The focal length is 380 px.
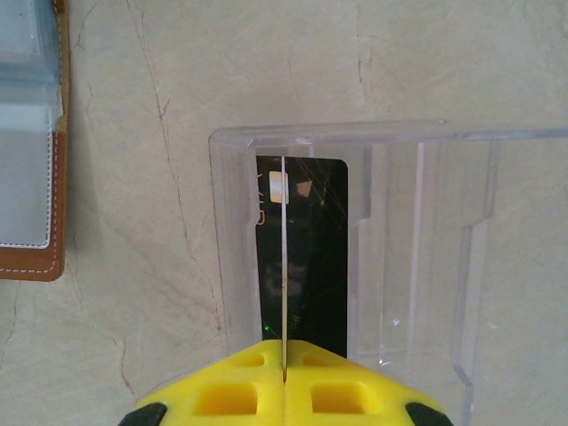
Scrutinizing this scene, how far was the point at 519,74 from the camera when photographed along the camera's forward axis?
15.3cm

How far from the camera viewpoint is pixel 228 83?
14.9 cm

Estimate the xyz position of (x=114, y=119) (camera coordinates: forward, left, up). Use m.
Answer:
(0.150, 0.067, 0.037)

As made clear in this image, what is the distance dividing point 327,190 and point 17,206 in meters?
0.122

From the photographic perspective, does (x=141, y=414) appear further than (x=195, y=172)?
No

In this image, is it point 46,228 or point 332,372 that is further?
point 46,228

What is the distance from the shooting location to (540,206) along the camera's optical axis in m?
0.167

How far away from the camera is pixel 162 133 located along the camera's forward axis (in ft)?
0.501

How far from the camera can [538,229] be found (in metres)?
0.170

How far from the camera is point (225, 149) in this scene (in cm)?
15.5

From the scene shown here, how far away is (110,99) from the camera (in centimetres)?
14.9

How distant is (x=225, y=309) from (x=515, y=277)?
0.134 m

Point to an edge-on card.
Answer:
(284,276)

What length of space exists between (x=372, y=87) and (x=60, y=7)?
0.120 m

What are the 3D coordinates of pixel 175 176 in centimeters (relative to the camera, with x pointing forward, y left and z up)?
(15.7, 4.5, 1.5)

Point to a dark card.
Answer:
(317, 257)

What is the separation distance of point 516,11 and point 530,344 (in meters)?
0.149

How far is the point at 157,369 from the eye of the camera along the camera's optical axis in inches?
7.03

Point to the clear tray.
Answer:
(516, 135)

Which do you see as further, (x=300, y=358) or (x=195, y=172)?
(x=195, y=172)
